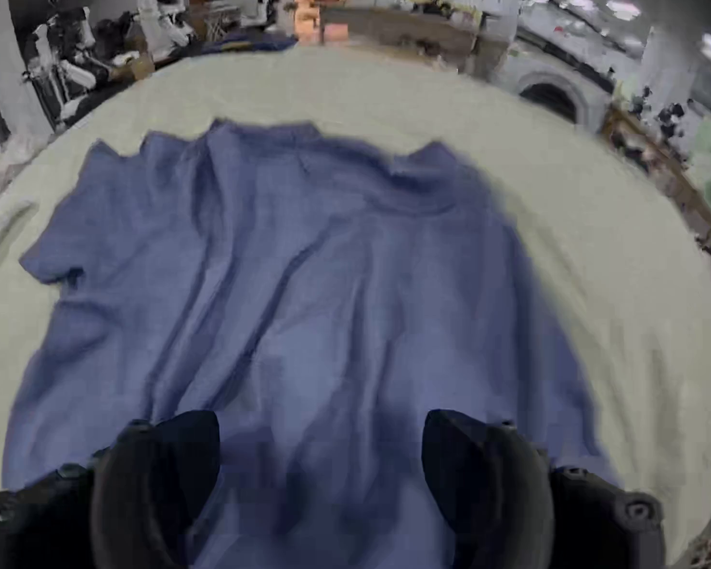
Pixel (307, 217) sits nineteen centimetres from the camera.
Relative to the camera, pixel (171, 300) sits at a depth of fourteen centimetres.
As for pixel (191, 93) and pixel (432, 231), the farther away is pixel (191, 93).
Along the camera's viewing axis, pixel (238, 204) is nineteen centimetres out.
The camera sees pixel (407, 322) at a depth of fifteen centimetres.
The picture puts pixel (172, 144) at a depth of twenty-two centimetres.
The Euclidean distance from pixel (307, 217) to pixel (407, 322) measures ten centimetres.
